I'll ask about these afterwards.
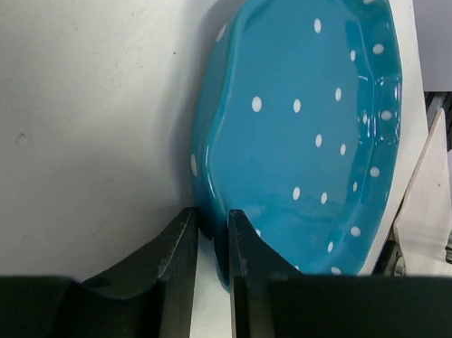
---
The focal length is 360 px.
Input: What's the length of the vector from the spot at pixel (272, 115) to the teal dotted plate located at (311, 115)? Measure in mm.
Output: 36 millimeters
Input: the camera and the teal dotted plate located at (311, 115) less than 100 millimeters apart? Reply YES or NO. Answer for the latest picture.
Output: NO
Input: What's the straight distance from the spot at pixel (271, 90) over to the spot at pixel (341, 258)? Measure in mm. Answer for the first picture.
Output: 139 millimeters
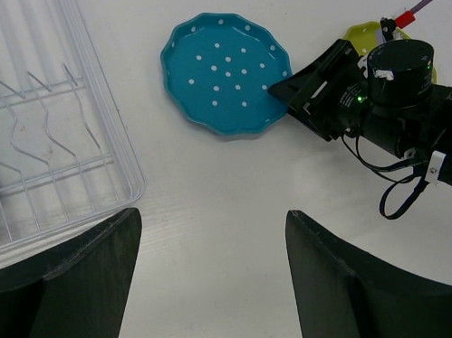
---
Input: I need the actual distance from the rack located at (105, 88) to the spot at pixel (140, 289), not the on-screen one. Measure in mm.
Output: 265 millimeters
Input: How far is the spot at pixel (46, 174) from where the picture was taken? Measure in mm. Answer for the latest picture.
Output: 425 millimeters
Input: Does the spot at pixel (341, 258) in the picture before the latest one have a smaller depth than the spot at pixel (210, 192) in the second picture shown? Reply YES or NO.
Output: YES
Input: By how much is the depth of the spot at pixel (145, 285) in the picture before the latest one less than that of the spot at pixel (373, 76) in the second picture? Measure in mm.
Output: 260 millimeters
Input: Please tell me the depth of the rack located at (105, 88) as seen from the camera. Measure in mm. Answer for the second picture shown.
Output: 475 millimeters
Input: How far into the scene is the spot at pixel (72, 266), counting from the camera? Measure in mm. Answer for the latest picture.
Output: 85 millimeters
